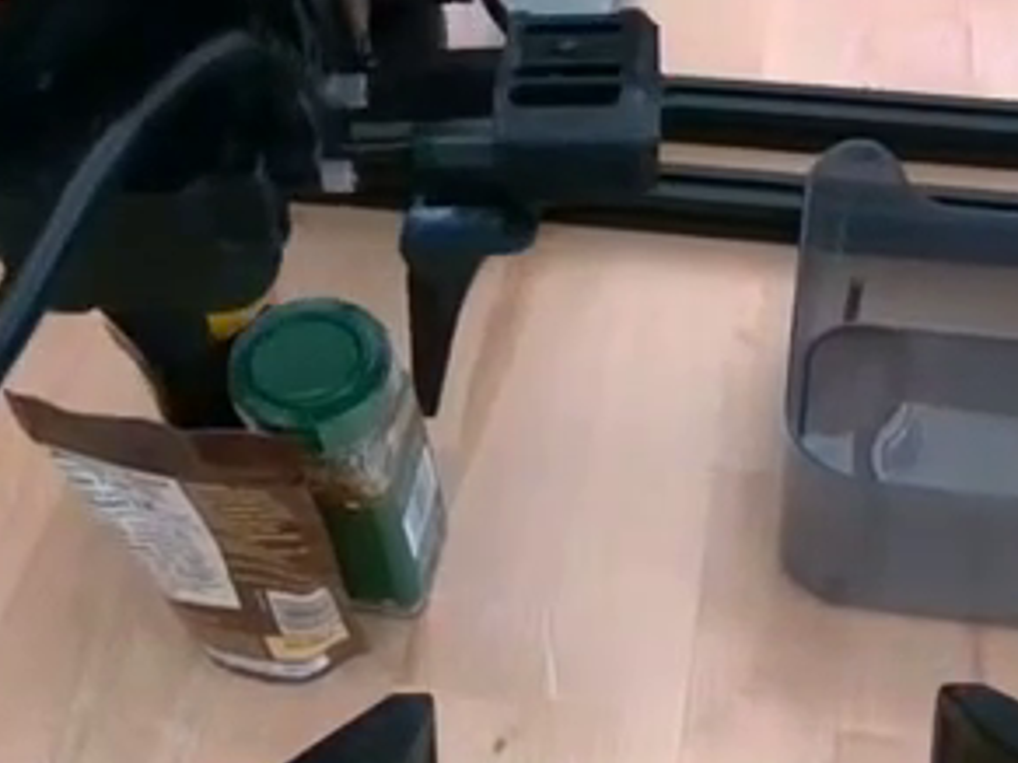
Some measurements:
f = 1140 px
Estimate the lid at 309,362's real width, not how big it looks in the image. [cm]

Just about 4.2 cm.

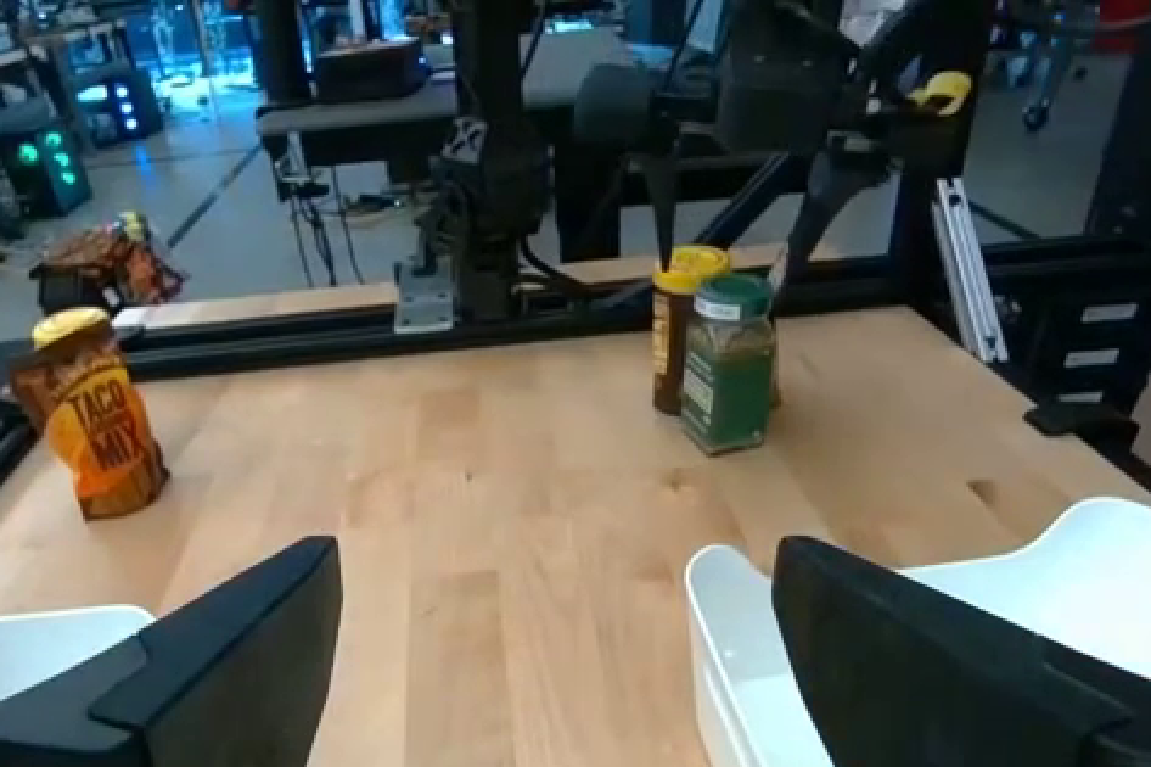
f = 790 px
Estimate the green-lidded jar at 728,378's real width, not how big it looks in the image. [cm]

Just about 5.0 cm.

